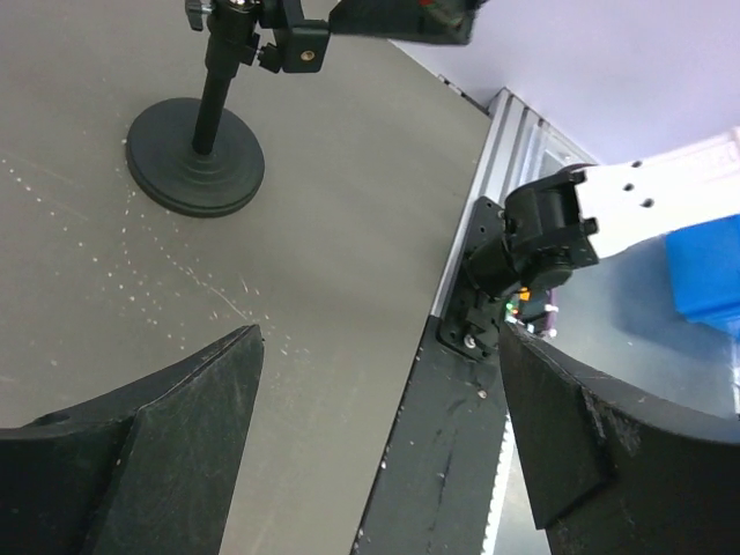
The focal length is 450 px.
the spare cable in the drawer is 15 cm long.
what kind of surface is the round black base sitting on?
a scuffed grey tabletop
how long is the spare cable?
15 cm
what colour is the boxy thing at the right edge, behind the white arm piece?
it's bright blue.
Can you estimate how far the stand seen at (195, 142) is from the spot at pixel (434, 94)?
33.1 cm.
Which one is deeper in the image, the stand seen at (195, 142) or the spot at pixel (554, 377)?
The stand seen at (195, 142).
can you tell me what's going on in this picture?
two dark gripper fingers reach in over a worn surface, with a round-based stand at the top left and a black and white mechanical arm mounted on the right.
